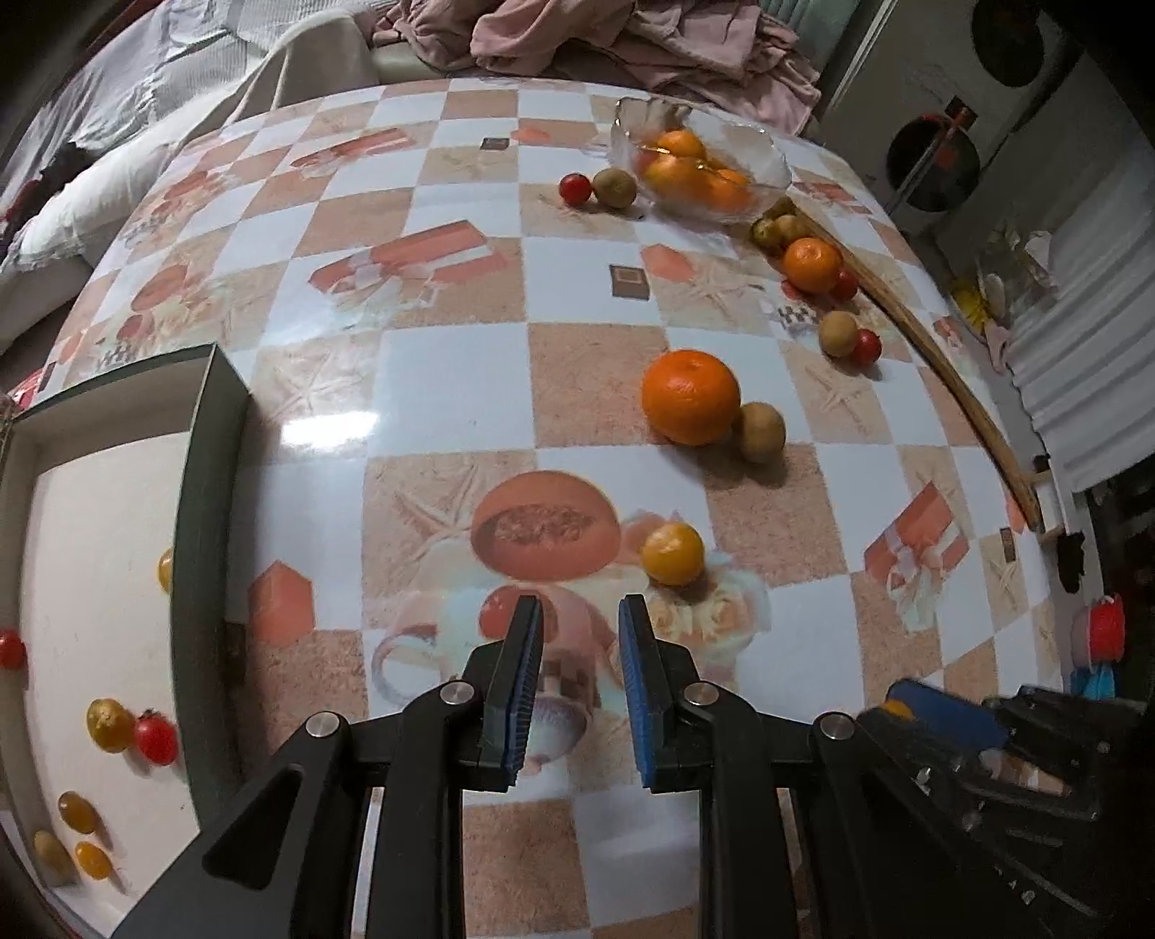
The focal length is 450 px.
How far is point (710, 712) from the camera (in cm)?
7.2
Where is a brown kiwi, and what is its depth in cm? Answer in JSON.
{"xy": [759, 431], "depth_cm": 16.7}
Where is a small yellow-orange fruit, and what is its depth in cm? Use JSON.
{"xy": [673, 552], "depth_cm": 14.6}
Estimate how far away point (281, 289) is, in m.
0.177
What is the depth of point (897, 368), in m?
0.232
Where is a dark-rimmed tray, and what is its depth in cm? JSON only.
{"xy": [210, 448], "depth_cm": 12.3}
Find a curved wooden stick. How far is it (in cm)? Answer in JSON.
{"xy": [938, 368], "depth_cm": 23.7}
